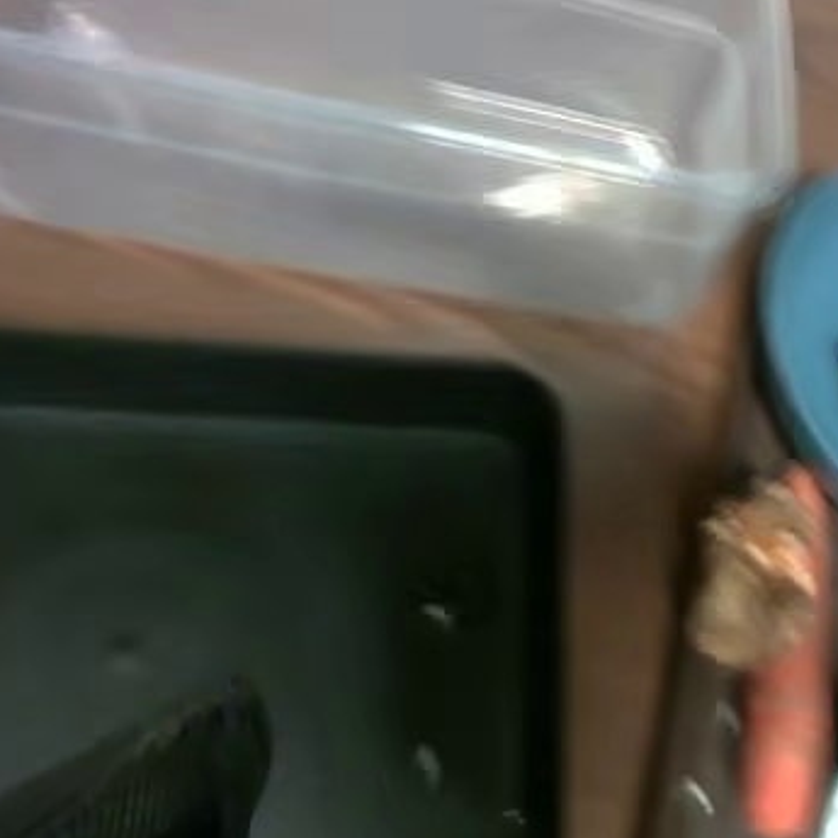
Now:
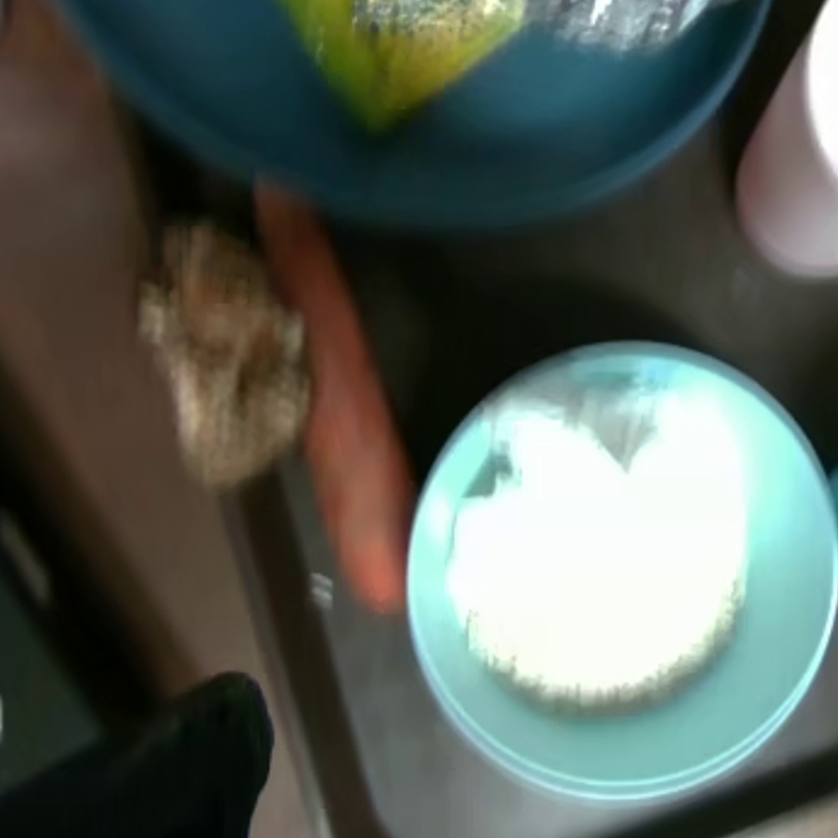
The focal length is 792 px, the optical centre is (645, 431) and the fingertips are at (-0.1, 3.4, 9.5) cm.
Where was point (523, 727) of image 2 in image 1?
out of view
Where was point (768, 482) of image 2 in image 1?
out of view
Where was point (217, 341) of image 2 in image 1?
[759, 564]
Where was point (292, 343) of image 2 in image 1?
[807, 587]
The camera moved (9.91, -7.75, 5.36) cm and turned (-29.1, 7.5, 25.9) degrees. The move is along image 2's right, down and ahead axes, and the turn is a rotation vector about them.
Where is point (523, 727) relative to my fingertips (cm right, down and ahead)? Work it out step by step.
In image 1: out of view, so can't triangulate
Depth: about 22.4 cm
Right of the camera = (x - centre x) * depth / focal length = (523 - 645) * 22.4 / 792 = -3.5 cm
Down from the camera = (y - centre y) * depth / focal length = (727 - 431) * 22.4 / 792 = 8.4 cm
Offset = (right, down, depth) - fingertips = (-3.5, 8.4, 22.4) - (-0.1, 3.4, 9.5) = (-3.4, 5.0, 12.9) cm
Between the fingers? no
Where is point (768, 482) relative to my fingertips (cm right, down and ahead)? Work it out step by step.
In image 1: out of view, so can't triangulate
Depth: about 23.9 cm
Right of the camera = (x - centre x) * depth / focal length = (768 - 645) * 23.9 / 792 = 3.7 cm
Down from the camera = (y - centre y) * depth / focal length = (482 - 431) * 23.9 / 792 = 1.5 cm
Offset = (right, down, depth) - fingertips = (3.7, 1.5, 23.9) - (-0.1, 3.4, 9.5) = (3.8, -1.9, 14.4) cm
Between the fingers? no
